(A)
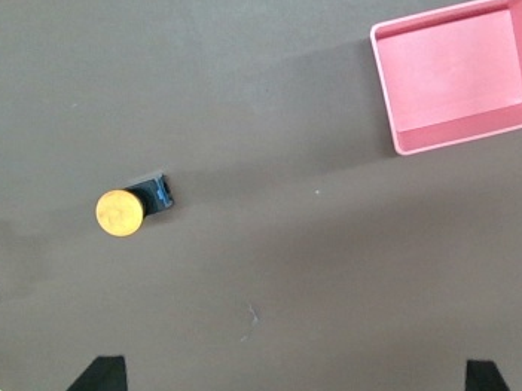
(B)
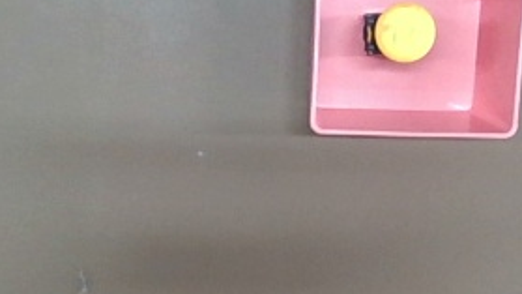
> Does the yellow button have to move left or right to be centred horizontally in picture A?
right
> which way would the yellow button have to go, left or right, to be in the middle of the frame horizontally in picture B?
left
